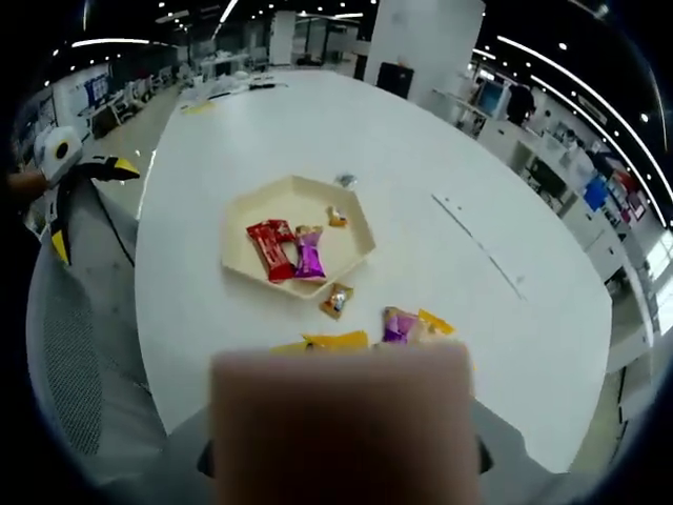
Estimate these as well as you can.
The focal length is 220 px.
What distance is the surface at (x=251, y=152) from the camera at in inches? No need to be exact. The camera is 18 inches from the surface at (x=251, y=152).
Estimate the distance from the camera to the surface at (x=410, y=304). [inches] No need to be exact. I'd estimate 11 inches.
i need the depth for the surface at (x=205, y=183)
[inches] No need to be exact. 14 inches from the camera.
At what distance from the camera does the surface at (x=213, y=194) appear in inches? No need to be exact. Depth: 14 inches.
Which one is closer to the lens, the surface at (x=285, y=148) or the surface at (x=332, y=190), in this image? The surface at (x=332, y=190), it seems.
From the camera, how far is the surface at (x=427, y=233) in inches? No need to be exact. It's about 14 inches away.
